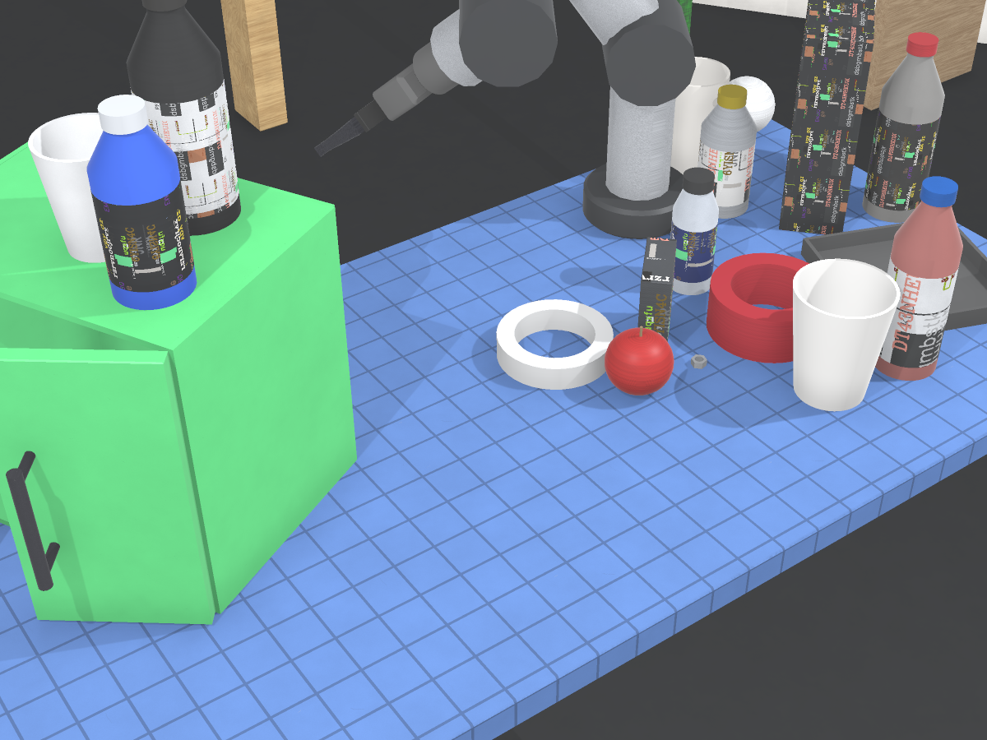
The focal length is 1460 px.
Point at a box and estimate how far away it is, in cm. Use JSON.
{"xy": [827, 114], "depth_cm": 145.5}
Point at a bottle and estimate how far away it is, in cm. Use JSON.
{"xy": [729, 150], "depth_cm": 151.4}
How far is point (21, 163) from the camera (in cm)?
116.3
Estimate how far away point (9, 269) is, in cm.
104.4
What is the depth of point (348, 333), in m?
1.408
